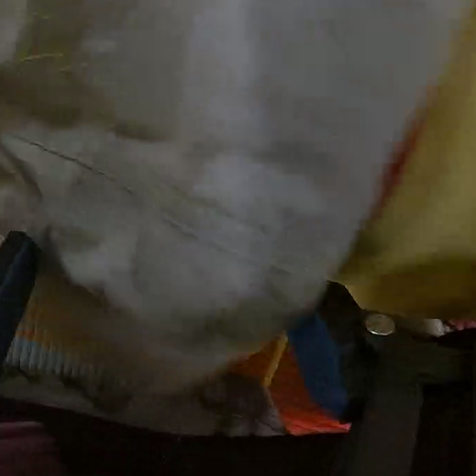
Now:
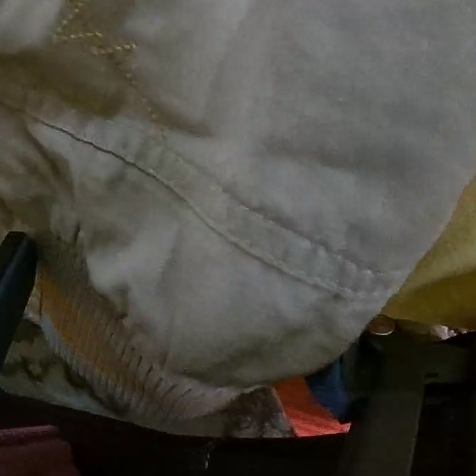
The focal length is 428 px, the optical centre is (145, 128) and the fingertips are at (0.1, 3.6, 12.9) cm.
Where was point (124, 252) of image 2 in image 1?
[95, 250]
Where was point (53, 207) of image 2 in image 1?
[26, 212]
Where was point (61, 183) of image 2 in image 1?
[32, 190]
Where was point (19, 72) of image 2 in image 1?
out of view
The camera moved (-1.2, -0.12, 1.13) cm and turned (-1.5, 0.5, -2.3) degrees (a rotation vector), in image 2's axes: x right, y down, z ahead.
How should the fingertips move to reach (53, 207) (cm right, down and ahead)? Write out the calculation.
In image 1: (26, 212)
Lens distortion: too large to triangulate
Estimated depth: about 11.9 cm
Right of the camera = (x - centre x) * depth / focal length = (53 - 145) * 11.9 / 428 = -2.6 cm
Down from the camera = (y - centre y) * depth / focal length = (207 - 128) * 11.9 / 428 = 2.2 cm
From the fingertips = (right, down, depth) - fingertips = (-2.6, 2.2, 11.9) - (0.1, 3.6, 12.9) = (-2.7, -1.4, -1.0) cm
Would the fingertips close on that exact spot? maybe
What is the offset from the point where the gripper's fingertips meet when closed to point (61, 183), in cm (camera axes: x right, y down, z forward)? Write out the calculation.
In image 1: (32, 190)
Lens distortion: small
Corrected for the turn = (32, 190) rotated by (1.5, -0.5, 2.3) degrees = (26, 174)
Shift in x = 26 - 61 = -35 px
Pixels from centre = 26 - 145 = -119 px
Depth = (focal length * move right - pixels from centre * move ahead) / shift = (428 * (-1.2) - (-119) * 1.13) / (-35) = (-513.6 - (-134.47)) / (-35) = -379.13 / (-35) = 10.8 cm
Right of the camera = (x - centre x) * depth / focal length = (61 - 145) * 10.8 / 428 = -2.1 cm
Down from the camera = (y - centre y) * depth / focal length = (183 - 128) * 10.8 / 428 = 1.4 cm
From the fingertips = (right, down, depth) - fingertips = (-2.1, 1.4, 10.8) - (0.1, 3.6, 12.9) = (-2.2, -2.2, -2.1) cm
Would the fingertips close on that exact spot? no
